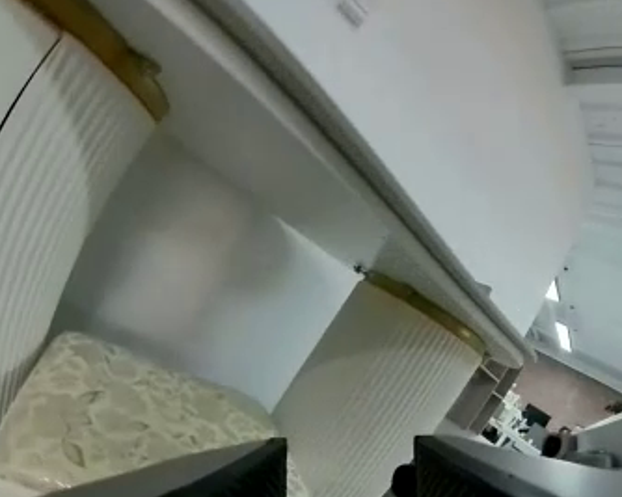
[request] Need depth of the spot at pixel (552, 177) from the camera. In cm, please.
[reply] Roughly 135.0 centimeters
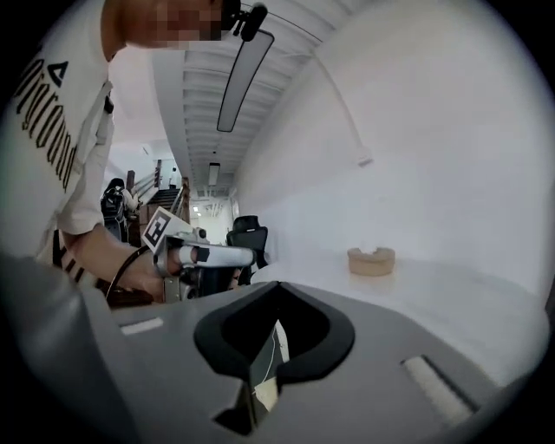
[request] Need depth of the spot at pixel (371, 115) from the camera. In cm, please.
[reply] Roughly 53.9 centimeters
